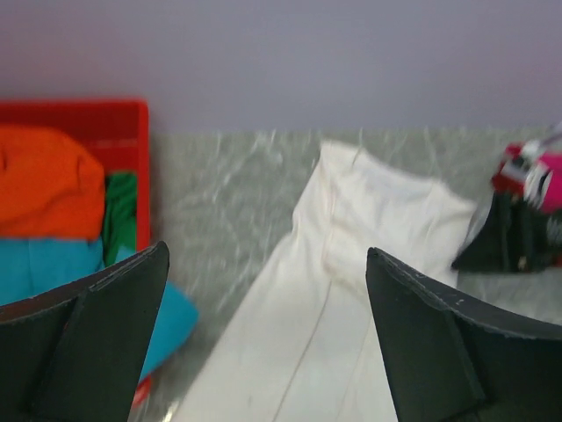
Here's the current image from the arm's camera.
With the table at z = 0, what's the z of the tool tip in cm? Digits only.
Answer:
30.2
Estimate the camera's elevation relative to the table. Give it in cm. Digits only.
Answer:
43.2
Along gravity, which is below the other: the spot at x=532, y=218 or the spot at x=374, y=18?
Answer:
spot at x=532, y=218
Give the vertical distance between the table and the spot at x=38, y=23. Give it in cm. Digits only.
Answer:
18.0
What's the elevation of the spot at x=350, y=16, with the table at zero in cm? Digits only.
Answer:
21.1
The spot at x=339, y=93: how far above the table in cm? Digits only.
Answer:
7.8
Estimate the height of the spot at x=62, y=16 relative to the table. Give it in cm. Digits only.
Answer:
19.0
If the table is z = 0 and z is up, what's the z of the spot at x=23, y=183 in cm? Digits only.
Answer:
7.7
